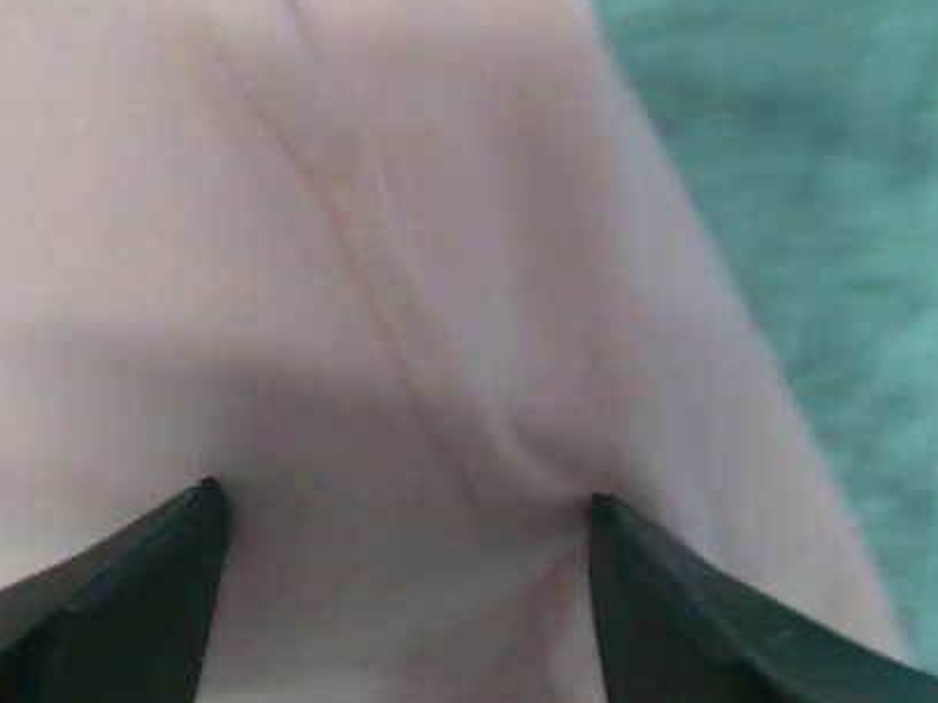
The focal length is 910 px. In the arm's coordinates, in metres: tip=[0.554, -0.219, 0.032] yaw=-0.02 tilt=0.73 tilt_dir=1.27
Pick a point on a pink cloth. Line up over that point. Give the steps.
Pink cloth: at (142, 165)
Where the gripper would land: (396, 499)
Offset right in the image ≈ -0.039 m
Offset up in the image ≈ 0.054 m
Image right, in the arm's axes = (cos(yaw), sin(yaw)) = (cos(-0.02), sin(-0.02)) = (1.000, -0.020)
Image up, in the arm's axes = (-sin(yaw), cos(yaw)) = (0.020, 1.000)
Move = offset right × image right + offset up × image up = -0.039 × (1.000, -0.020) + 0.054 × (0.020, 1.000) = (-0.038, 0.055) m
New position = tip + move = (0.554, -0.219) + (-0.038, 0.055) = (0.516, -0.164) m
Distance to move = √((-0.038)² + 0.055²) = 0.067 m
Already lined up (within 0.02 m)? 0.067 ≥ 0.02, so no
